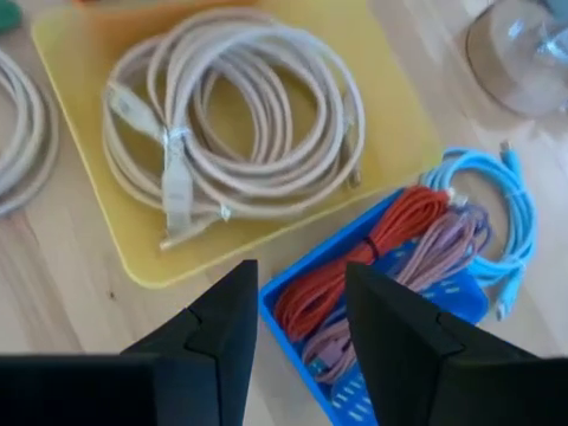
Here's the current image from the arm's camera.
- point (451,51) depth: 0.449 m
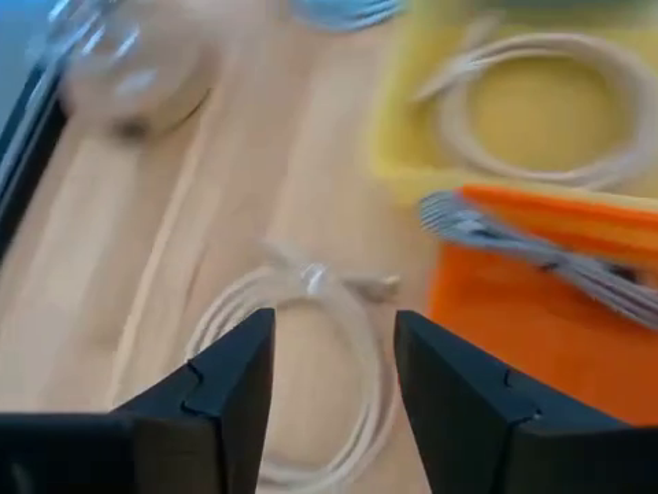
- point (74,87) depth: 0.382 m
